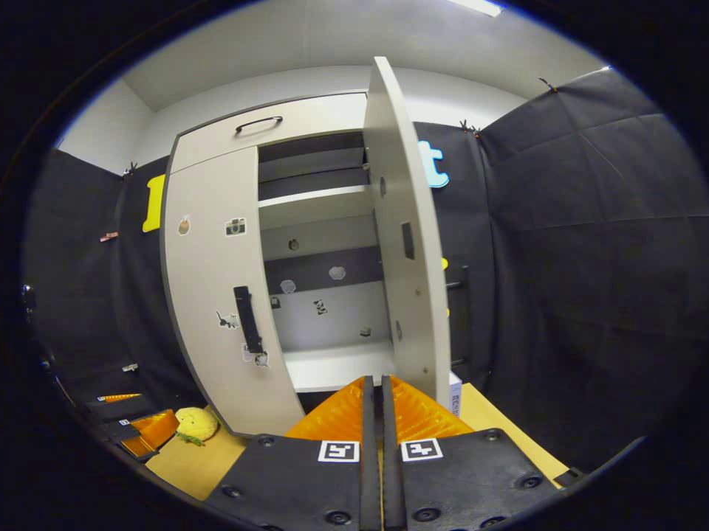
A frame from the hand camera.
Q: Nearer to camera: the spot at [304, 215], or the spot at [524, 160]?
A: spot at [304, 215]
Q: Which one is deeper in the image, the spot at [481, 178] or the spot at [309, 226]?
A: spot at [481, 178]
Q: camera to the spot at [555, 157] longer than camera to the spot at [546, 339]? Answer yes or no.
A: no
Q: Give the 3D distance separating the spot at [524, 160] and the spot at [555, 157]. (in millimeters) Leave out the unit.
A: 165
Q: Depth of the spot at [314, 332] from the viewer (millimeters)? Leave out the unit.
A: 692
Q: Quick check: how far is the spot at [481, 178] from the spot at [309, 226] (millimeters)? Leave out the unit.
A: 807
